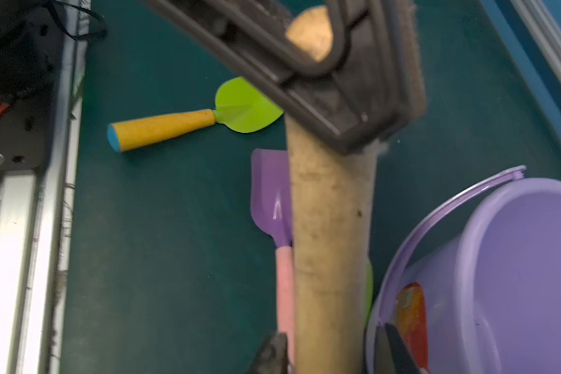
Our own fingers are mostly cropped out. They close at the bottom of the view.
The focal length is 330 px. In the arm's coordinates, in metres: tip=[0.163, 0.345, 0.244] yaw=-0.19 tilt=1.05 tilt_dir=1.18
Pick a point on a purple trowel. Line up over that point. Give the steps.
Purple trowel: at (272, 200)
Going straight down, the gripper lands at: (231, 372)
Offset right in the picture ≈ 0.022 m
Offset up in the picture ≈ 0.152 m
Picture right, in the arm's axes = (cos(yaw), sin(yaw)) = (cos(-0.19), sin(-0.19)) = (0.982, -0.189)
Picture up, in the arm's axes = (-sin(yaw), cos(yaw)) = (0.189, 0.982)
Move = offset right · picture right + offset up · picture up = 0.022 · (0.982, -0.189) + 0.152 · (0.189, 0.982) = (0.050, 0.145) m
New position = tip + move = (0.163, 0.345) + (0.050, 0.145) = (0.213, 0.490) m
Distance to move = √(0.050² + 0.145²) = 0.153 m
Already lined up (within 0.02 m)? 0.153 ≥ 0.02, so no
